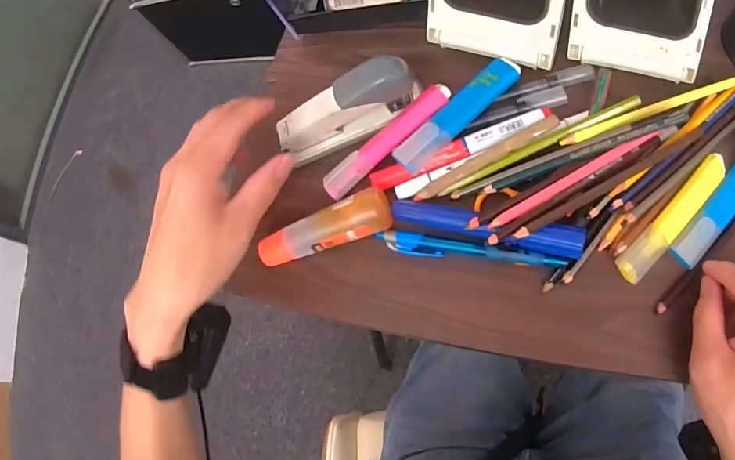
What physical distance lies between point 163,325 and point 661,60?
1.299ft

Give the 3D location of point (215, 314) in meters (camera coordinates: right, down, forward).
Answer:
(-0.114, 0.061, 0.339)

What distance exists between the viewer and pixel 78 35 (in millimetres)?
1785

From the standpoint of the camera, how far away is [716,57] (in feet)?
0.999

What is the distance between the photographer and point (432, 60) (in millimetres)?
371

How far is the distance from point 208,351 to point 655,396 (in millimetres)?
456

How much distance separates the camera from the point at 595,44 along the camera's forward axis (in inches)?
12.43

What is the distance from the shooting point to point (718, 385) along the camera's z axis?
0.741ft

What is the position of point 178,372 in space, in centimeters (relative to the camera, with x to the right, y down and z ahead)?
(-13.6, 9.6, 31.0)

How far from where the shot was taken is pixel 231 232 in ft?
0.989

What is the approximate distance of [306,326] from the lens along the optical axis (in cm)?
118.0

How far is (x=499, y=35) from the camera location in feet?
1.106

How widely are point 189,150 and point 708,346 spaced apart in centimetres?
35.3

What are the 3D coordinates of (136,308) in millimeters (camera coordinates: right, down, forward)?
(-158, 51, 296)

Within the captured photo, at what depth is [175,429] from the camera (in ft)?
0.991
